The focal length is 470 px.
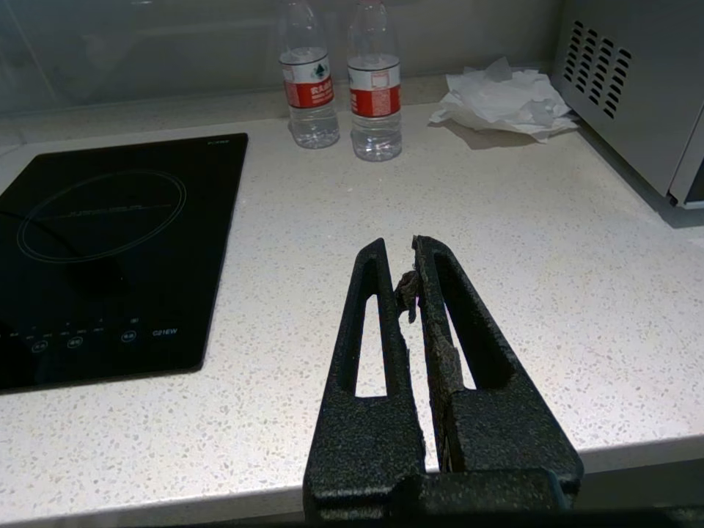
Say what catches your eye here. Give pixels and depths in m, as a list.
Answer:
- crumpled tissue (503, 99): 0.654 m
- microwave (641, 81): 0.485 m

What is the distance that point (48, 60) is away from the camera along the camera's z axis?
0.690 metres

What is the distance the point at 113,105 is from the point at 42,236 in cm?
28.6

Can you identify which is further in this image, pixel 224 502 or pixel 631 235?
pixel 631 235

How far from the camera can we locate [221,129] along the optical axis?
71.5cm

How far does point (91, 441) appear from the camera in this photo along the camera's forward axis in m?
0.348

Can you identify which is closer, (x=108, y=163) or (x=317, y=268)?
(x=317, y=268)

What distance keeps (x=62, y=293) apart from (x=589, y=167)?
60.0cm

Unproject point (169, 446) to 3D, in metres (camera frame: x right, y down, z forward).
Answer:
(-0.130, 0.130, 0.340)

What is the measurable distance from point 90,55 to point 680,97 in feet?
2.446

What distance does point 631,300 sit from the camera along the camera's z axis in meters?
0.404

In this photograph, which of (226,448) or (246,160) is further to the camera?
(246,160)

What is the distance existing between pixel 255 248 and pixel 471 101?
37.9cm

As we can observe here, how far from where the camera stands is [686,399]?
33.0 centimetres

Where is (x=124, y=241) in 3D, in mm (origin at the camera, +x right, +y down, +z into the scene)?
(-245, -24, 519)

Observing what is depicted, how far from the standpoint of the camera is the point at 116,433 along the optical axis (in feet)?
1.153

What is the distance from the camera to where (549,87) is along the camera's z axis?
667 millimetres

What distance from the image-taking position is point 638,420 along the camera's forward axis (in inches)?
12.67
